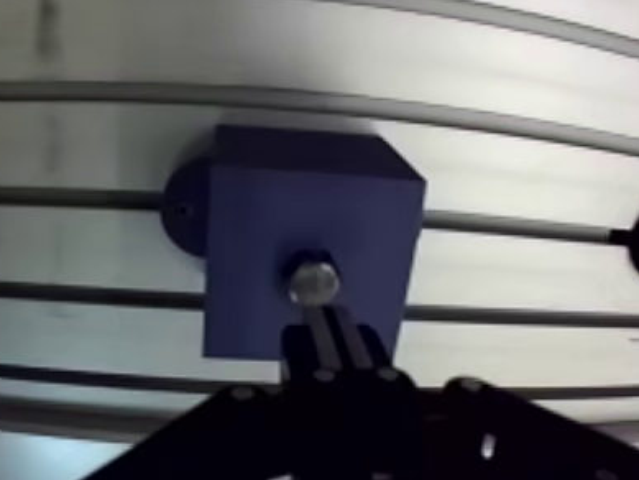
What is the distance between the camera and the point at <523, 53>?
0.276 m or so.

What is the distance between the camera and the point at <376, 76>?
0.272 m or so.

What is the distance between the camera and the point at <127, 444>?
0.312 m or so.

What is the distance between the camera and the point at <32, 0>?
0.238 m or so.

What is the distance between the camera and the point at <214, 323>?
0.227 m or so.

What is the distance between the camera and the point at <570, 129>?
0.301 m or so.

